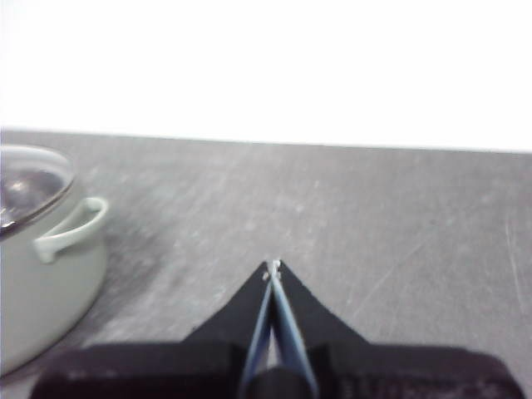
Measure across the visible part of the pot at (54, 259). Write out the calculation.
Real size ≈ 19.8 cm
Opposite edges: (54, 151), (54, 342)
Size in the image = 342 - 151 = 191 px
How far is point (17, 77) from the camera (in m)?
0.873
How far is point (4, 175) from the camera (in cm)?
42.3
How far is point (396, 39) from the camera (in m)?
0.669
